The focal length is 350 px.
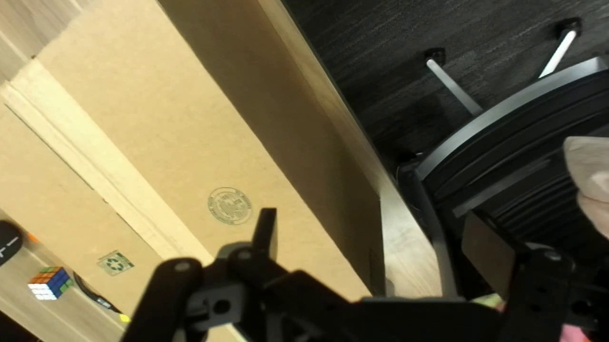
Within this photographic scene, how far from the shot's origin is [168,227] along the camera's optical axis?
1.365 feet

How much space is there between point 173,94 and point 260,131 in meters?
0.09

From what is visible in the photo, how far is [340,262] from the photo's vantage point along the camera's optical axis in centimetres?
40.3

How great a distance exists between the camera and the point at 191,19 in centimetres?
32.6

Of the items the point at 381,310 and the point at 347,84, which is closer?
the point at 381,310

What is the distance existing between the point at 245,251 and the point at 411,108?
129.6cm

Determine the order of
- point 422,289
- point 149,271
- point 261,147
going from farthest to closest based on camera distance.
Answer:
point 422,289
point 149,271
point 261,147

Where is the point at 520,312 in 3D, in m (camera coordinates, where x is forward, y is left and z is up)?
(0.082, -0.050, -0.033)

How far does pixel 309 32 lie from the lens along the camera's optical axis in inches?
48.70

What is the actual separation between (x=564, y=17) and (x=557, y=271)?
4.364 feet

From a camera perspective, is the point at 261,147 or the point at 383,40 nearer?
the point at 261,147

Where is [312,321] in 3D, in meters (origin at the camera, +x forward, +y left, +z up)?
(0.079, -0.001, -0.034)

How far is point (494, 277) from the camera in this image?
135 mm

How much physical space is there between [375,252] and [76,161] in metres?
0.39

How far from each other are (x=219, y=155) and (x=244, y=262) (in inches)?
10.11

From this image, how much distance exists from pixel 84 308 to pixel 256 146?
97.6cm

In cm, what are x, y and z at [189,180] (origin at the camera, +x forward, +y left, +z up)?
(37.6, 12.6, -0.9)

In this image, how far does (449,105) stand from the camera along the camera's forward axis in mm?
1285

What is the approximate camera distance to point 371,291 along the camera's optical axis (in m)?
0.42

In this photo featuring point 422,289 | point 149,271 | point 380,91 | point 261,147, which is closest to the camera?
point 261,147

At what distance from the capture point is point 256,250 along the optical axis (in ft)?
0.39

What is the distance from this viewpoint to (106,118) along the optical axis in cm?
35.0

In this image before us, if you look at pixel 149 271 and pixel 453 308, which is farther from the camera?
pixel 149 271
